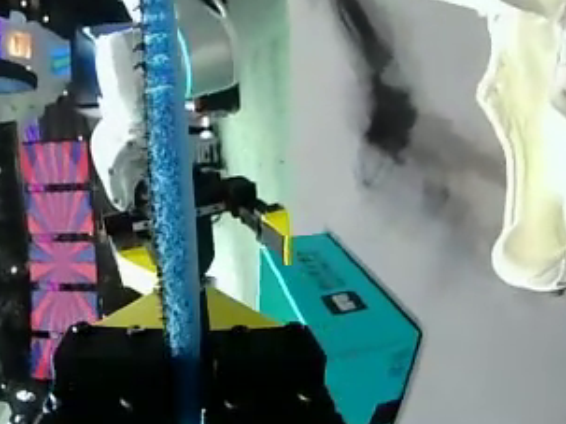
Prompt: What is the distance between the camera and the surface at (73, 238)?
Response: 600.3 cm

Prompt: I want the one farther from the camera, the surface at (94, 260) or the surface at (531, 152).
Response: the surface at (94, 260)

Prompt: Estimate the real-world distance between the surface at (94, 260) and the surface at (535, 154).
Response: 686.2 cm

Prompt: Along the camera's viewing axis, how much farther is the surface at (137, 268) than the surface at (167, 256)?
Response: 15.3 cm

